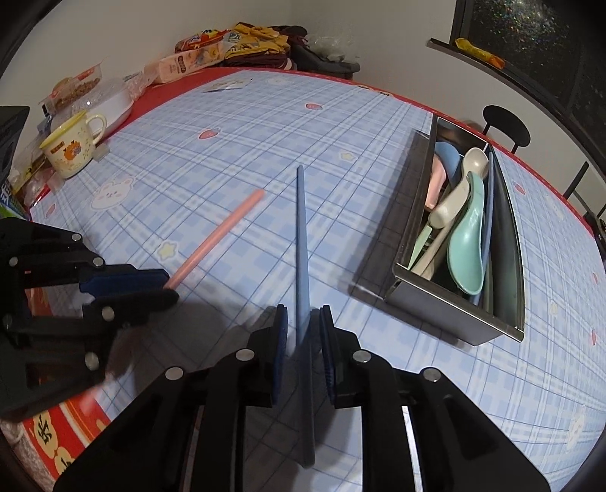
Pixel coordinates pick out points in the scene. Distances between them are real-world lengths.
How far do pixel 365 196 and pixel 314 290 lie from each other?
99mm

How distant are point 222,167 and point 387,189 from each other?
0.159 metres

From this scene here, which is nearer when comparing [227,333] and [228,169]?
[227,333]

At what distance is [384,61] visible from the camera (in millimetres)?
795

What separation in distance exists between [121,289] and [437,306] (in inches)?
7.09

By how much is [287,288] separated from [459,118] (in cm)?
124.1

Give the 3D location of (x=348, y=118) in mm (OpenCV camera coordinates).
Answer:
(66, -187, 284)

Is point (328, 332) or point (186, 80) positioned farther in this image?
point (186, 80)

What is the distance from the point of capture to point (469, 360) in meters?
0.113

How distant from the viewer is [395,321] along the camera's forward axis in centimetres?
13.1

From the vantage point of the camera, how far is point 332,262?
0.153m

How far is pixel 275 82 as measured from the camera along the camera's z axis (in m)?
0.385

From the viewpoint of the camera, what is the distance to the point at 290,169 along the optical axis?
0.208 m

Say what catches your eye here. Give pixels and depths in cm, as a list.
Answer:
- mint spoon [468,242]: 14.3 cm
- metal tray [413,212]: 12.9 cm
- cream spoon [460,185]: 16.5 cm
- blue chopstick [302,234]: 16.6 cm

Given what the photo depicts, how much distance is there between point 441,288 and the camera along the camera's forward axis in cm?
10.0

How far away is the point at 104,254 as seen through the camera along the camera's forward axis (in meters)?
0.149

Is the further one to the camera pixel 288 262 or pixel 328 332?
pixel 288 262

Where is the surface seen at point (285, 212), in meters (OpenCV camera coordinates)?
(-0.012, -0.030, 0.177)
